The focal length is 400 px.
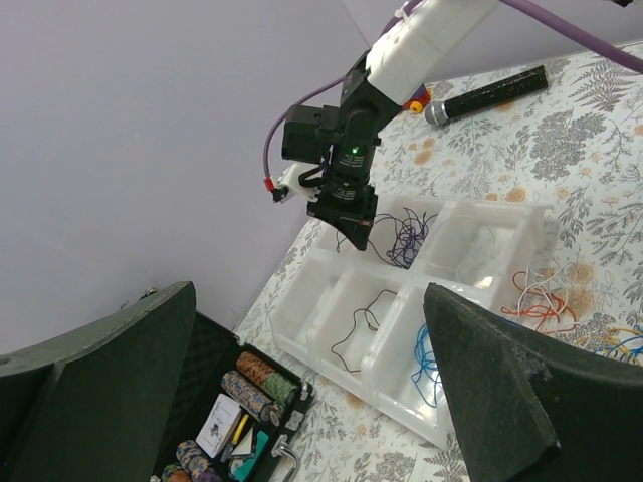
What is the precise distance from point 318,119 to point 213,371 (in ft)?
1.749

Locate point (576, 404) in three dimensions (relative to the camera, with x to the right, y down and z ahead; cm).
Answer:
(4.3, 2.6, 6.4)

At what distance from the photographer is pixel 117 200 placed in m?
0.711

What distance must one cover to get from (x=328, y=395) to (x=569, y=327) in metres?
0.359

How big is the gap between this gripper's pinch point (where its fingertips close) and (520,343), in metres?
0.079

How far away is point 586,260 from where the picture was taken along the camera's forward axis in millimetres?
509

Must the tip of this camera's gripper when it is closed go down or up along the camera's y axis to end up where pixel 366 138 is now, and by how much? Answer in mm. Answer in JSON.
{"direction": "up", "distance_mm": 147}

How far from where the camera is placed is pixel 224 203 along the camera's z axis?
840 mm

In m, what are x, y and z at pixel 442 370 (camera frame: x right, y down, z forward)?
(0.043, 0.041, 0.130)

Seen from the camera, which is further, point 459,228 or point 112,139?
point 112,139

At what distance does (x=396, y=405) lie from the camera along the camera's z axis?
509mm

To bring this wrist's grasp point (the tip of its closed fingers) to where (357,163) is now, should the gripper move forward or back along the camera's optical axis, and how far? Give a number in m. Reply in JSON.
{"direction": "forward", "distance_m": 0.359}

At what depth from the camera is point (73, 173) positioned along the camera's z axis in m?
0.666

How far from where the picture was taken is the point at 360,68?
446 mm

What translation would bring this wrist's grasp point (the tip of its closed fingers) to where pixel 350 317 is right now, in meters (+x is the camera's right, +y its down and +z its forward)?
(0.062, 0.104, 0.508)

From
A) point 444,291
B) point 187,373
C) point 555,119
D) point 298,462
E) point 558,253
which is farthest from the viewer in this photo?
point 187,373

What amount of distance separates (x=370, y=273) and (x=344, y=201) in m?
0.130

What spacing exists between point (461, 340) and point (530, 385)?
3.6cm

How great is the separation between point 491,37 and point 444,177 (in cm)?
34.3

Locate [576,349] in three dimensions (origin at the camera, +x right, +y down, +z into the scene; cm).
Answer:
(5.8, 2.3, 8.6)

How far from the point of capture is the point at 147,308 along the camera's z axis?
0.359 ft

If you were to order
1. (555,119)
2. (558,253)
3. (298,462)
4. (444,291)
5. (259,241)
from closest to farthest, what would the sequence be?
(444,291)
(558,253)
(298,462)
(555,119)
(259,241)

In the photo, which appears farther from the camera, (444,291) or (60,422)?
(444,291)

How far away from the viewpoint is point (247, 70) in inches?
32.79

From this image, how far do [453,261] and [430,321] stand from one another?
1.606ft

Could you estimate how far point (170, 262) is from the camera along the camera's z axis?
78.5cm

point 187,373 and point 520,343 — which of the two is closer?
point 520,343
